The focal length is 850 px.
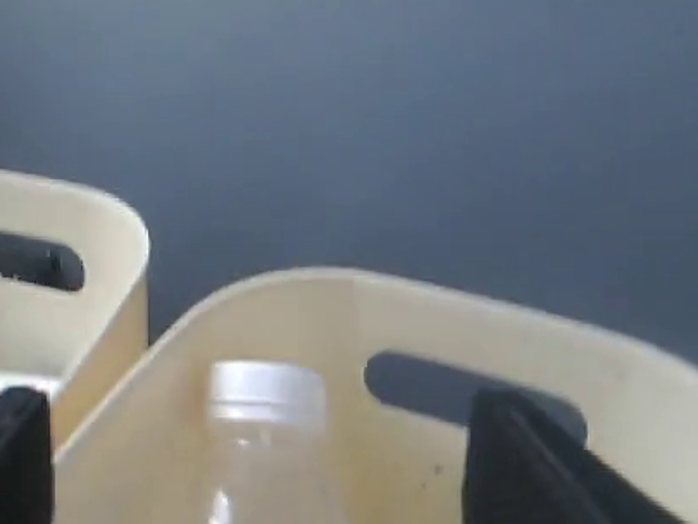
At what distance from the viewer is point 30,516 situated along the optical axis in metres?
0.106

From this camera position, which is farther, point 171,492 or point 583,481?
point 171,492

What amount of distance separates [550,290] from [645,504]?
65.4cm

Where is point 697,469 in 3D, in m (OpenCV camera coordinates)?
(0.097, 0.058, 0.255)

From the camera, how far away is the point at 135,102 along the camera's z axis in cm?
78.7

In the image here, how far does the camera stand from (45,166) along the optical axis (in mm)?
877

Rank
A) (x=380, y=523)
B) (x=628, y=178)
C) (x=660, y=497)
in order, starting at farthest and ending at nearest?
(x=628, y=178)
(x=380, y=523)
(x=660, y=497)

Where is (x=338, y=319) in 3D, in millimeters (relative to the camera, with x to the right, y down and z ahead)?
(-4, 21, 311)

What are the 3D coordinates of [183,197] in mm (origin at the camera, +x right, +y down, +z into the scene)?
(-164, -64, 831)

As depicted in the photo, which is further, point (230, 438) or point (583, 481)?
point (230, 438)

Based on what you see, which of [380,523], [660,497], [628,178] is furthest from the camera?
[628,178]

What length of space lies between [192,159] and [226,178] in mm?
39

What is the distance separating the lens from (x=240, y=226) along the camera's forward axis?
825 millimetres

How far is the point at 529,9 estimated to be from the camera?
0.614 m

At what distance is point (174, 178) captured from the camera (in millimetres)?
821

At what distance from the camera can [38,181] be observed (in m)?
0.353

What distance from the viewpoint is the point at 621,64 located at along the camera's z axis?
0.615m

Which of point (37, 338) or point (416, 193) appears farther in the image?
point (416, 193)

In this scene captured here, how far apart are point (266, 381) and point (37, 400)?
190 mm

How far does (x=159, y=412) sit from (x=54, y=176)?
679mm

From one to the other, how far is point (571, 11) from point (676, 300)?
24.6 cm

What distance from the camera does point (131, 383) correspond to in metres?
0.253

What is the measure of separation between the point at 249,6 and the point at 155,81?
0.131 metres
